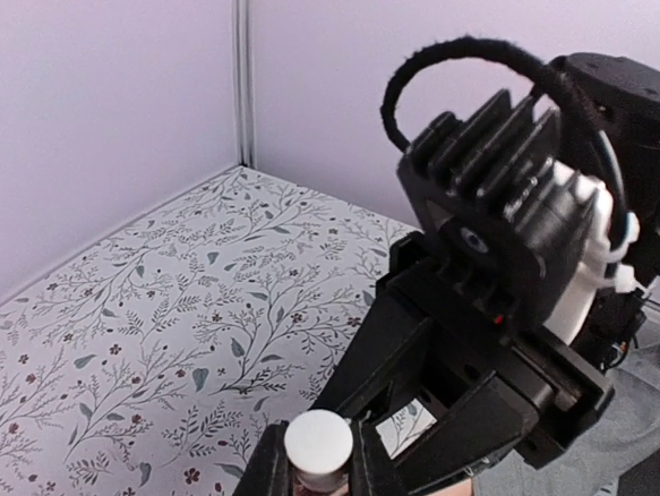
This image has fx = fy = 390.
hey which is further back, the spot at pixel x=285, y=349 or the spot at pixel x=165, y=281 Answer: The spot at pixel x=165, y=281.
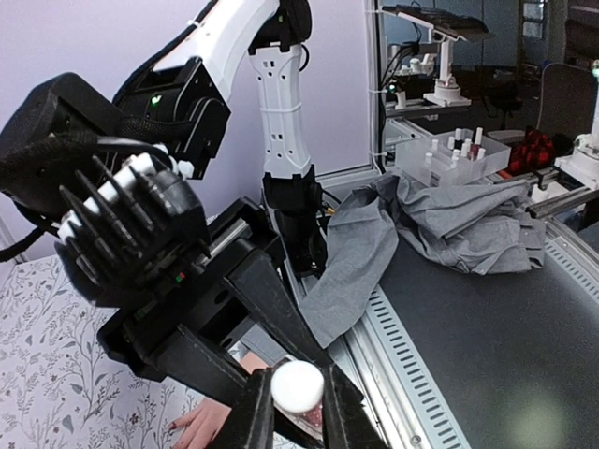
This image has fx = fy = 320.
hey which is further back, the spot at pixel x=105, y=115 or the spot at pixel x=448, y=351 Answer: The spot at pixel x=448, y=351.
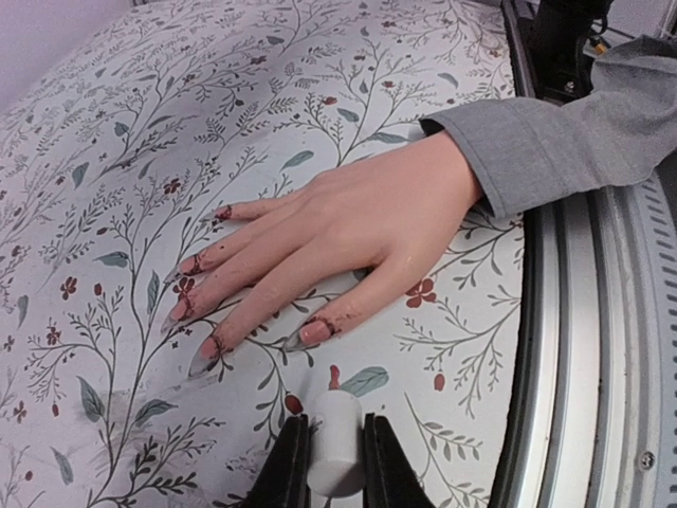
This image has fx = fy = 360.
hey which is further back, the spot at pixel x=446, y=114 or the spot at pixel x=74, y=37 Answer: The spot at pixel x=74, y=37.
